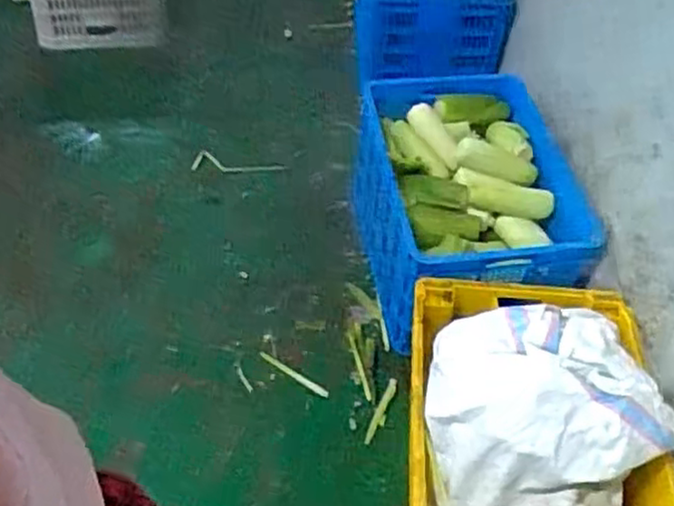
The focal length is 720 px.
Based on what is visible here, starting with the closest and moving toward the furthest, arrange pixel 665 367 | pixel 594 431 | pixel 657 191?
1. pixel 594 431
2. pixel 665 367
3. pixel 657 191

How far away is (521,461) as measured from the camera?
1094 mm

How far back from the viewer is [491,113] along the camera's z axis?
1.814m

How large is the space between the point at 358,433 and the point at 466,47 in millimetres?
1294

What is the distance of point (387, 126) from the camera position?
1.777 meters

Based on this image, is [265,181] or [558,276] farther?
[265,181]

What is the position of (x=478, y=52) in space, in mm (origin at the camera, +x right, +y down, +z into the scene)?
(450, -637, 2275)

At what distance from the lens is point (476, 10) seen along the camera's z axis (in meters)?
2.105

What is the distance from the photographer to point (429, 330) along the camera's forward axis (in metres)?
1.360

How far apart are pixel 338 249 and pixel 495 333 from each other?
0.727m

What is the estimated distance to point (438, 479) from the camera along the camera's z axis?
1.193 meters

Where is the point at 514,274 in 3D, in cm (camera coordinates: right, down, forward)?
(37.5, 4.5, 151.7)

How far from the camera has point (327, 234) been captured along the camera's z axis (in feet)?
6.104

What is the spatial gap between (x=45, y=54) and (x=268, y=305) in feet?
3.328

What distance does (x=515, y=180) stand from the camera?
1720 millimetres

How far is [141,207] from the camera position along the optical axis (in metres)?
1.997

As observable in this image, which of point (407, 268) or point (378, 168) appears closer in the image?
point (407, 268)

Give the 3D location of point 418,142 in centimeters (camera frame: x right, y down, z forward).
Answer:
(19.9, -26.7, 174.1)

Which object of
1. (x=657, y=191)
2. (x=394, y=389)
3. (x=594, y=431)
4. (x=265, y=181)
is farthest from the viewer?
(x=265, y=181)

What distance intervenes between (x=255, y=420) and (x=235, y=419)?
4.5 centimetres

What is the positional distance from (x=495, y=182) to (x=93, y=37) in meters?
1.181

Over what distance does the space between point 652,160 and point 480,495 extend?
73.7cm

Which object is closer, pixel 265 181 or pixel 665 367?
pixel 665 367
